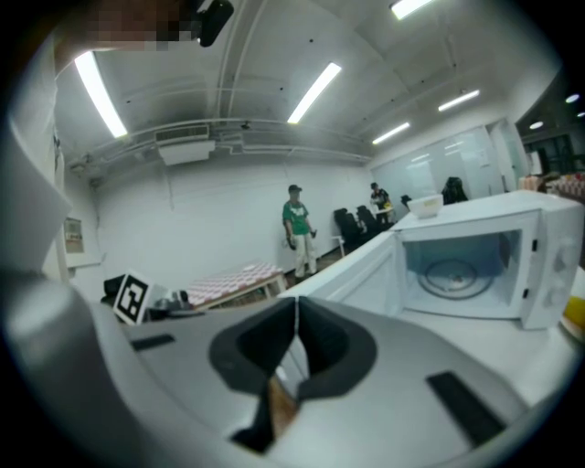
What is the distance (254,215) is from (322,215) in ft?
6.00

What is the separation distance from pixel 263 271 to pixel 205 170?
2631 mm

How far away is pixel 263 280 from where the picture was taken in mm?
1070

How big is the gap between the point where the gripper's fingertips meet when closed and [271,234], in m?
2.96

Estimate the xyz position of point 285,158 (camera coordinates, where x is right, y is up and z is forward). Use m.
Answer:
(-0.274, 1.908, 3.422)

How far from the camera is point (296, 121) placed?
2.06 meters

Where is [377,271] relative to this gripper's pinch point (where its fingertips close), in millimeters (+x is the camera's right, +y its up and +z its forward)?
(179, -35, 151)

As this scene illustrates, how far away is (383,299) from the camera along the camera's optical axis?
267 mm

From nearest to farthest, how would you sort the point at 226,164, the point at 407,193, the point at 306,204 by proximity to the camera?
the point at 226,164 → the point at 306,204 → the point at 407,193

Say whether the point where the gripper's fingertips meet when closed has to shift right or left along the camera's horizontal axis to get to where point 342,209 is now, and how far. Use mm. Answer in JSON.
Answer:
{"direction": "right", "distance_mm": 1153}

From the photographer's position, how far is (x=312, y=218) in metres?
3.57

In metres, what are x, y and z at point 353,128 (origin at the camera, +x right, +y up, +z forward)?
(2.034, 3.612, 4.027)

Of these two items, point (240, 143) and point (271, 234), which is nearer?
point (240, 143)

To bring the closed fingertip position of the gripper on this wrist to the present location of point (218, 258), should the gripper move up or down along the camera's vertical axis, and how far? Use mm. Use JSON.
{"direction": "down", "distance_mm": 500}

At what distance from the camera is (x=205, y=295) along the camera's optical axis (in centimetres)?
93.8

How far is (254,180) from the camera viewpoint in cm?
297.3

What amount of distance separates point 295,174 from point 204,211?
2.38m

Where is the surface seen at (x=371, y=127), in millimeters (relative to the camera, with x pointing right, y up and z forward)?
(2629, 3573, 3775)

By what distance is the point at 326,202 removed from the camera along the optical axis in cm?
386.8

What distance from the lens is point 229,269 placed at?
5.453ft

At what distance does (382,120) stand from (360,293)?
5.57m

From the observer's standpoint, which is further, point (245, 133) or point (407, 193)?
point (407, 193)

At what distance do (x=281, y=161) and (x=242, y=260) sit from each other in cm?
262.3

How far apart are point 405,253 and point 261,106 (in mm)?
3522

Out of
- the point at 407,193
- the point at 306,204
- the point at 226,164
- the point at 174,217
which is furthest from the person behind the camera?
the point at 407,193

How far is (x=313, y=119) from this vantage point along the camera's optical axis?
10.566ft

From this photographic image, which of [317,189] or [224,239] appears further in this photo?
[317,189]
